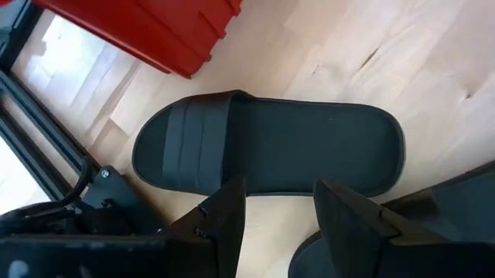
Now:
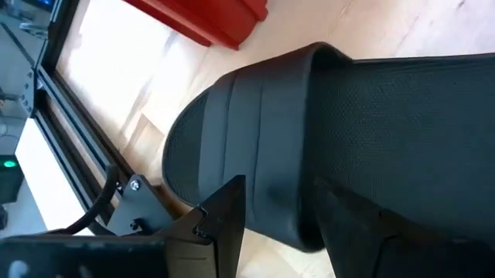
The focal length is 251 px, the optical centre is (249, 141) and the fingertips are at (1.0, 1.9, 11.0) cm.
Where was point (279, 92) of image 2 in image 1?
[214, 116]
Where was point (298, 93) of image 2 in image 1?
[224, 117]
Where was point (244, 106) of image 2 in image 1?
[194, 122]
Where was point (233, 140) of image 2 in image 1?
[186, 143]
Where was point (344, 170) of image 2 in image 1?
[251, 161]
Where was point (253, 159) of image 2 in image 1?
[198, 157]
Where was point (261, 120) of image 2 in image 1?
[204, 132]
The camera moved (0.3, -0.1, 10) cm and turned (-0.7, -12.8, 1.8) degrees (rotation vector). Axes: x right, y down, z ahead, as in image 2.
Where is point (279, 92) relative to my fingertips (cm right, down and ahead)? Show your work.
Match in image 1: (214, 116)
Lens distortion: small
Corrected for the turn = (214, 116) rotated by (0.7, 12.8, -1.8) degrees = (270, 113)
Disparity in y = 113 - 92 = 21 px
Pixels from centre = 113 - 141 = -28 px
Depth = (focal length × move down - pixels from centre × move ahead) / disparity = (251 × (-0.1) - (-28) × 10) / 21 = (-25.1 - (-280)) / 21 = 254.9 / 21 = 12.1 cm
Right of the camera = (x - centre x) × depth / focal length = (279 - 249) × 12.1 / 251 = 1.4 cm
Down from the camera = (y - centre y) × depth / focal length = (92 - 141) × 12.1 / 251 = -2.4 cm
Offset = (right, down, depth) - fingertips = (1.4, -2.4, 12.1) - (1.0, 1.9, 11.0) = (0.4, -4.3, 1.1) cm
If I closed now, would that point be between the fingertips? no
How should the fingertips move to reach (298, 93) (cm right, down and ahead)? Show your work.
Match in image 1: (224, 117)
Lens distortion: small
Corrected for the turn = (224, 117) rotated by (0.7, 12.8, -1.8) degrees = (280, 114)
Disparity in y = 114 - 93 = 21 px
Pixels from centre = 114 - 141 = -27 px
Depth = (focal length × move down - pixels from centre × move ahead) / disparity = (251 × (-0.1) - (-27) × 10) / 21 = (-25.1 - (-270)) / 21 = 244.9 / 21 = 11.7 cm
Right of the camera = (x - centre x) × depth / focal length = (298 - 249) × 11.7 / 251 = 2.3 cm
Down from the camera = (y - centre y) × depth / focal length = (93 - 141) × 11.7 / 251 = -2.2 cm
Offset = (right, down, depth) - fingertips = (2.3, -2.2, 11.7) - (1.0, 1.9, 11.0) = (1.3, -4.1, 0.7) cm
If I closed now, would that point be between the fingertips? no
